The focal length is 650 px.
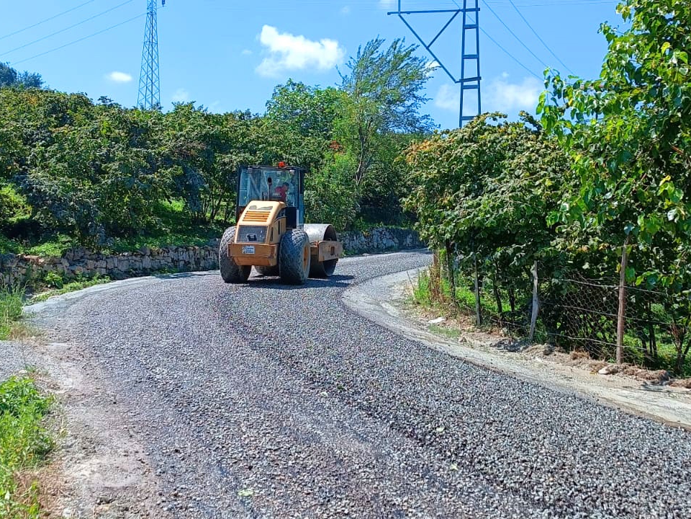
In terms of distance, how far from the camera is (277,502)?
417cm

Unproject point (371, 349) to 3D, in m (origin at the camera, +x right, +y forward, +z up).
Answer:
(0.33, 8.48, -1.17)

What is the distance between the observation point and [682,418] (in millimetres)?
6271

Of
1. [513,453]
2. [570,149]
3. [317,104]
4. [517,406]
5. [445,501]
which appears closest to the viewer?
[445,501]

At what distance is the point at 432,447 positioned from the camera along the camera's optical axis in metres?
5.16

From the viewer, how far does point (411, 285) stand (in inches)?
638

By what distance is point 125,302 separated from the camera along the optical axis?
482 inches

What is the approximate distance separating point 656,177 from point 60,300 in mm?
11246

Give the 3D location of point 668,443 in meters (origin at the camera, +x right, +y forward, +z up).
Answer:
(2.64, 5.38, -1.50)

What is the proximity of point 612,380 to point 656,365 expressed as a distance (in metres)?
1.37

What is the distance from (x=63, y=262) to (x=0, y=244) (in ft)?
5.01

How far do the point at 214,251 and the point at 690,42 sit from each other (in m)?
18.6

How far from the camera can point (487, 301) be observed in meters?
12.4

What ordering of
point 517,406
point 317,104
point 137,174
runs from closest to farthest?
point 517,406
point 137,174
point 317,104

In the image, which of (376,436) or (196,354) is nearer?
(376,436)

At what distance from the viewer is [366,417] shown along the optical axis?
586cm

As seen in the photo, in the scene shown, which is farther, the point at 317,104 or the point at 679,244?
the point at 317,104

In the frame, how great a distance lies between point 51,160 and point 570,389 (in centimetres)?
1733

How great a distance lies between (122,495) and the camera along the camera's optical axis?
14.0 ft

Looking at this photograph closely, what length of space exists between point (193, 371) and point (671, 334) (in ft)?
20.7

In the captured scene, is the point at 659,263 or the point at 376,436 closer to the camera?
the point at 376,436

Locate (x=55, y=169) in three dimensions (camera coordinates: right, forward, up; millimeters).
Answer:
(-8601, 19371, 2660)

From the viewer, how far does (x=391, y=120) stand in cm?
3536
